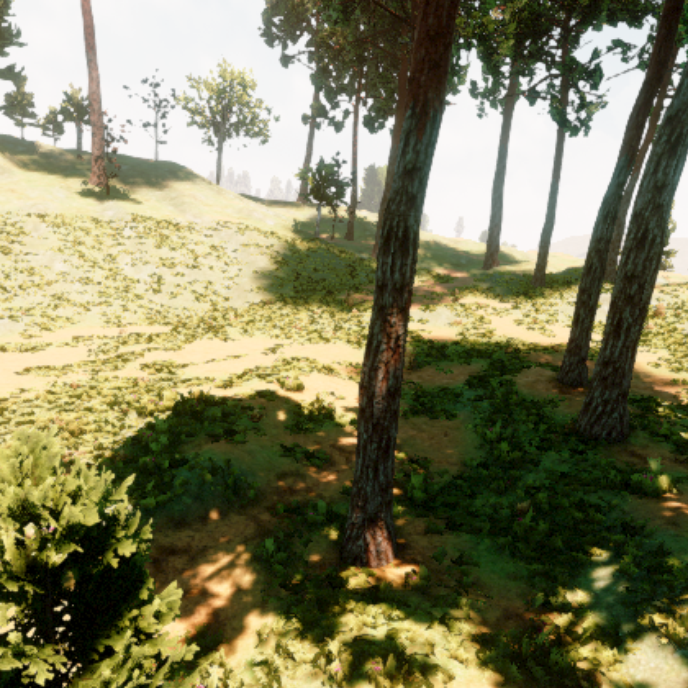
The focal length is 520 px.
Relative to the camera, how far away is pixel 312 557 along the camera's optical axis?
305 inches

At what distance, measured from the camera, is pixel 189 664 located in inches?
228

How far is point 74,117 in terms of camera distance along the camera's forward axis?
5237 centimetres

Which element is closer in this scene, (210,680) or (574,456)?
(210,680)

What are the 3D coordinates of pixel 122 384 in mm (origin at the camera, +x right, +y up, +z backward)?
(-6691, -1315, -16390)

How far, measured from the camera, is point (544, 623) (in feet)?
19.0

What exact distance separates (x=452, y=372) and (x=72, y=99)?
48908mm

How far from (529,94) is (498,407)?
90.4 ft

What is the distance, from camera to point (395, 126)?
3848cm

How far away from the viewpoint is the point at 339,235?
49055mm

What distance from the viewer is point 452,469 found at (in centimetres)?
1105

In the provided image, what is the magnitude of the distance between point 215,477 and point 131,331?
59.1 feet

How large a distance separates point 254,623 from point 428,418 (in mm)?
8497

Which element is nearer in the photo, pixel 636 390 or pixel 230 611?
pixel 230 611

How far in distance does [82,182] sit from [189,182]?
8297 mm

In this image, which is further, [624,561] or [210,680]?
[624,561]

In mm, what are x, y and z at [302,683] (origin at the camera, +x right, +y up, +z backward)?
(-448, -3670, -5299)

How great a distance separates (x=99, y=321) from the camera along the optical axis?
27.3 meters

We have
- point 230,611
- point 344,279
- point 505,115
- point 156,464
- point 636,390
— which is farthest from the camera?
point 505,115

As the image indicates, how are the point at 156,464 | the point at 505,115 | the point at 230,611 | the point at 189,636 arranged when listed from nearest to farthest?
the point at 189,636 → the point at 230,611 → the point at 156,464 → the point at 505,115

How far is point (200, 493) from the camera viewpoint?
359 inches

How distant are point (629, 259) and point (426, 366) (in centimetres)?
910

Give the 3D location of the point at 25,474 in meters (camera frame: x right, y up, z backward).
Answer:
(-1.81, -0.76, -3.06)
